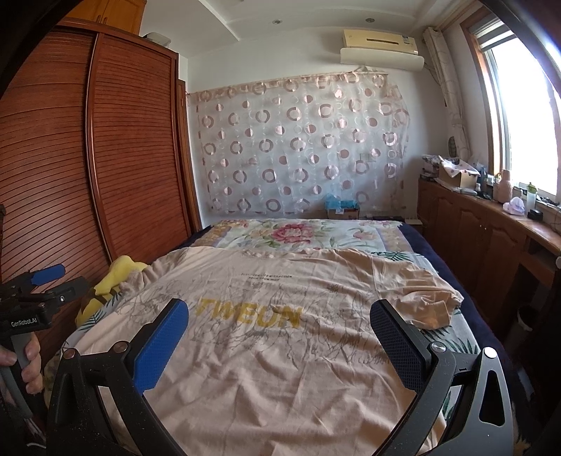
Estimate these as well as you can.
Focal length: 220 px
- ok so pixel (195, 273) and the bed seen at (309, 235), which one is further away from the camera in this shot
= bed seen at (309, 235)
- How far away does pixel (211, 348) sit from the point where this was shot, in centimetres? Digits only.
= 26.4
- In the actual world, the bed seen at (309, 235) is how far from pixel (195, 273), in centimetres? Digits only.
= 89.3
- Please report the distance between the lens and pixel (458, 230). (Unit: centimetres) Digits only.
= 121.2
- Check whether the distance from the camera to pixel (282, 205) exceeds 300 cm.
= no
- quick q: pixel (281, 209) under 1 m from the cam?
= no
